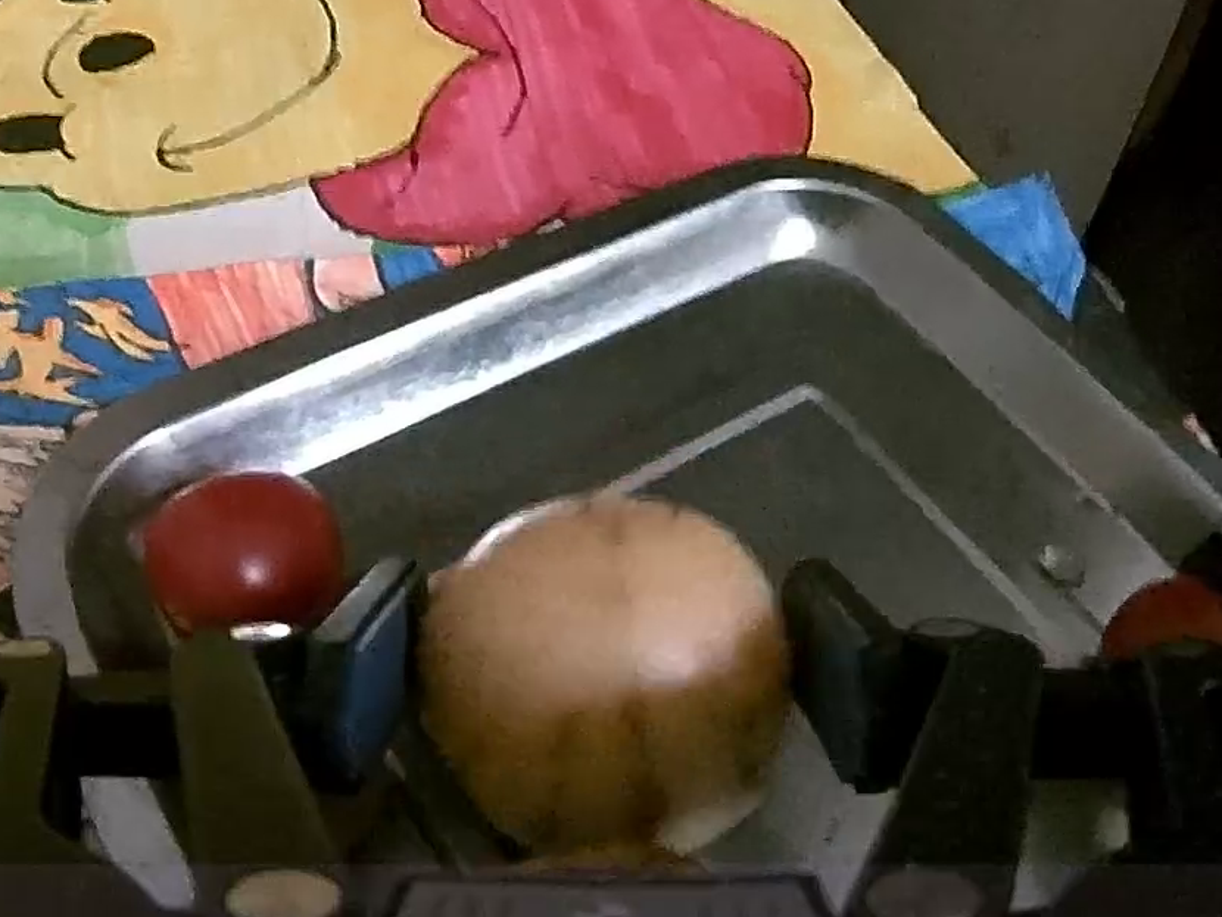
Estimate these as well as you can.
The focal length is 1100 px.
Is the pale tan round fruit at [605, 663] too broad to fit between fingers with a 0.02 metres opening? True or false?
True
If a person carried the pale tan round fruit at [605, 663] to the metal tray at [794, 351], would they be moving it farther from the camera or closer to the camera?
farther
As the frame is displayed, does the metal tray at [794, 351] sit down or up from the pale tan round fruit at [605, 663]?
up
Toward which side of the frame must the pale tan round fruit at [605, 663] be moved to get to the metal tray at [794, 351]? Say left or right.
right
